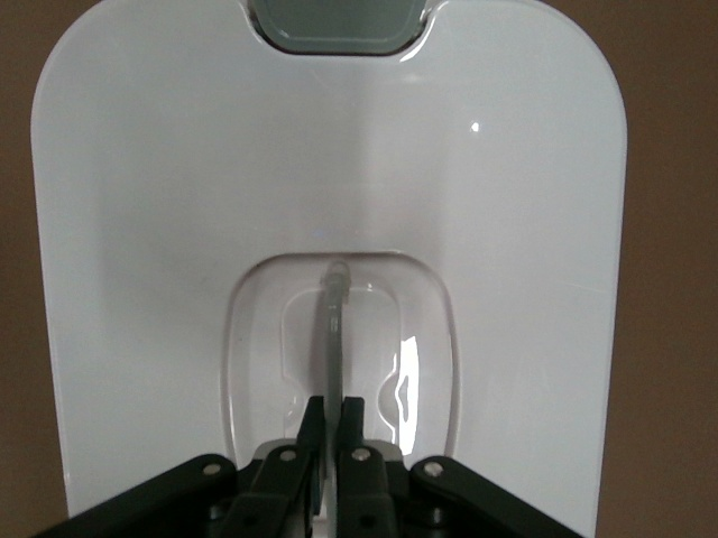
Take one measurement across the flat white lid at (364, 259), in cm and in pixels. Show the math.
Real size ~ 25.2 cm
Opposite edges: (41, 245), (617, 271)
Size in pixels = sqrt((617 - 41)**2 + (271 - 245)**2) = 577 px
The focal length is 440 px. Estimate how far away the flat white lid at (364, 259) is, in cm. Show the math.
Distance from the camera = focal length * real size / size in pixels = 440 * 25.2 / 577 = 19.2 cm
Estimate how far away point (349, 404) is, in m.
0.15
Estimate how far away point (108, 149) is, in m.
0.18
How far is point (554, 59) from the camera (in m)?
0.18
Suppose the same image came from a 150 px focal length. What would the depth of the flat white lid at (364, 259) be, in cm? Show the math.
Distance from the camera = focal length * real size / size in pixels = 150 * 25.2 / 577 = 6.6 cm
